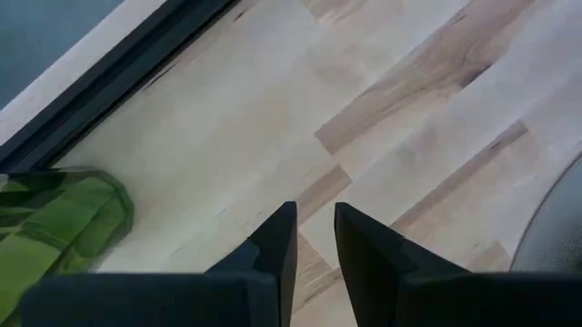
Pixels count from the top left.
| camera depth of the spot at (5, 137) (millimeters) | 186 |
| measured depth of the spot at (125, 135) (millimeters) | 192 |
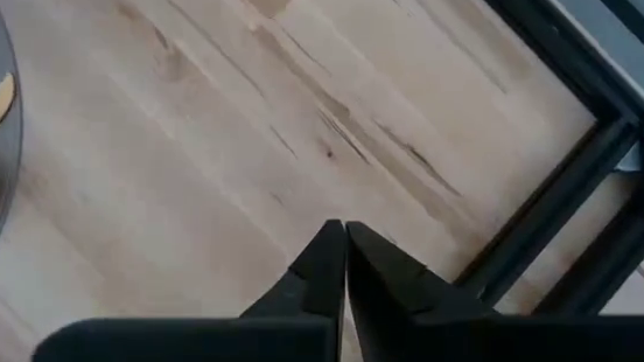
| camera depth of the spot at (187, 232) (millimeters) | 239 |
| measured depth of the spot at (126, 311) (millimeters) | 231 |
